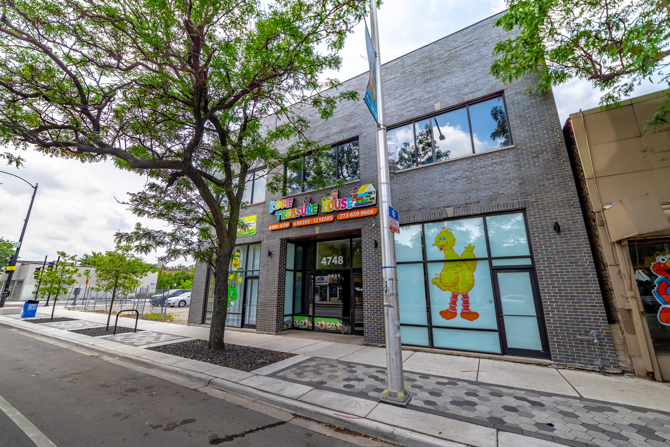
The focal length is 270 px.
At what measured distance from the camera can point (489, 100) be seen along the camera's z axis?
879 cm

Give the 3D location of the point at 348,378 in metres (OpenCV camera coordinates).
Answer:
(0.29, 3.42, 5.98)

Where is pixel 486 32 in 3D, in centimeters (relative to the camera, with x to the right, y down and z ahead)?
(514, -650, 921)

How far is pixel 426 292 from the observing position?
8.55 m

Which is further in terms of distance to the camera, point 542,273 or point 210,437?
point 542,273

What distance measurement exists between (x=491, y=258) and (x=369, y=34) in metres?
6.61

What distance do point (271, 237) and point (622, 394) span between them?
11.5 meters

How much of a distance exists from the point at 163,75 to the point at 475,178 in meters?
9.24

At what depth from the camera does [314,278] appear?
12.7 metres

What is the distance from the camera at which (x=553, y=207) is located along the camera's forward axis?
7.26 metres

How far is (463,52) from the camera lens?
9469 millimetres

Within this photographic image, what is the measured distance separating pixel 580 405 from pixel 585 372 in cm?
240

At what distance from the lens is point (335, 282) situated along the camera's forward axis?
12.0 m

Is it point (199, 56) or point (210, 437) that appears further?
point (199, 56)

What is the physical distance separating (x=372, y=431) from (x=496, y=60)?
9.64 metres

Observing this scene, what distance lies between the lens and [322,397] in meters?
4.96

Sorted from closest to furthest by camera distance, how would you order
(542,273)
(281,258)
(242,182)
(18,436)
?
1. (18,436)
2. (542,273)
3. (242,182)
4. (281,258)

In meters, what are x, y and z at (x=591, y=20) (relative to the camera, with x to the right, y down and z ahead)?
(6.76, -5.35, 7.15)

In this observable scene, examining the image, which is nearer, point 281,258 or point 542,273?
point 542,273

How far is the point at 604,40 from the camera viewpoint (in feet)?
22.9

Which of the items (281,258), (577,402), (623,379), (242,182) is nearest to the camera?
(577,402)

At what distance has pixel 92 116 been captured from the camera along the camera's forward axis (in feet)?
26.0

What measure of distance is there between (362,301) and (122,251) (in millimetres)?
11731
